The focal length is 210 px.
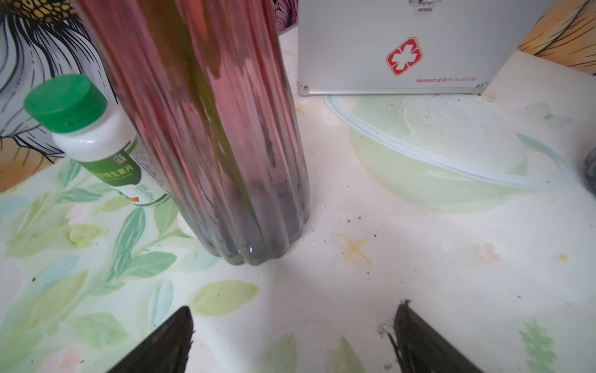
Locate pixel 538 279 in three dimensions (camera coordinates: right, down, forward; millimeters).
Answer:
(204, 65, 172)

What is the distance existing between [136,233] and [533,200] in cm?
38.6

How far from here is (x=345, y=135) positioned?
25.0 centimetres

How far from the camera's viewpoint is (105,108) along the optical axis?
0.476ft

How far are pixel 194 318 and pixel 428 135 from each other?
29.7 centimetres

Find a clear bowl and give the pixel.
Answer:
(452, 152)

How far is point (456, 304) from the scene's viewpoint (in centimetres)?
16.5

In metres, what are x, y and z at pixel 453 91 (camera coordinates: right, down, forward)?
(0.217, -0.130, 0.281)

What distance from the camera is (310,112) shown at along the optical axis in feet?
0.884

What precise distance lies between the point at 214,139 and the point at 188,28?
4.0cm

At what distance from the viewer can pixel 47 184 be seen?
22.6cm

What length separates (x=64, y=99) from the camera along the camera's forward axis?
130mm

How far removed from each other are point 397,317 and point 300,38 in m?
0.253

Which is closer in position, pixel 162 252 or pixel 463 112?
pixel 162 252

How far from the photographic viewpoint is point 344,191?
214 mm

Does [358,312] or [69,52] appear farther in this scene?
[69,52]

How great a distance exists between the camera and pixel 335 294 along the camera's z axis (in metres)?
0.169

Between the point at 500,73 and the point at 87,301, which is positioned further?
the point at 500,73
